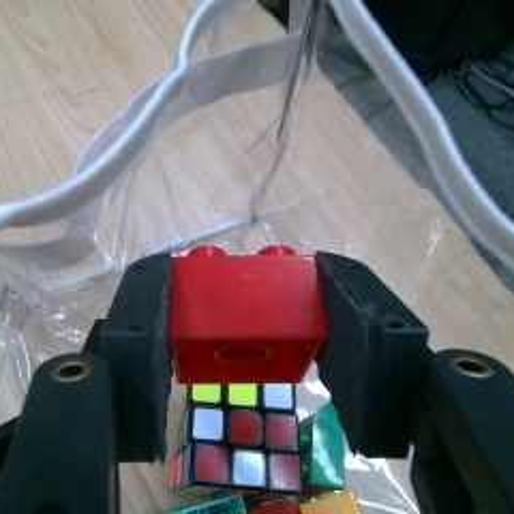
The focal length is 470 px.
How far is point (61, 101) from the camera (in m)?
0.394
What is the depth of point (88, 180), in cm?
11.5
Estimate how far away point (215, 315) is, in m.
0.092
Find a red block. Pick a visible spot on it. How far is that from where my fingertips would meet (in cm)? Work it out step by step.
Where the fingertips would meet: pixel (242, 284), depth ≈ 11.2 cm
Red block: pixel (247, 330), depth ≈ 9.0 cm
Forward = object depth - fingertip depth = 9.0 - 11.2 = -2.2 cm
Right of the fingertips ≈ -0.1 cm
Down from the fingertips ≈ 0.8 cm
Straight-line distance = √(forward² + right² + down²) = √((-2.2)² + (-0.1)² + 0.8²) = 2.3 cm
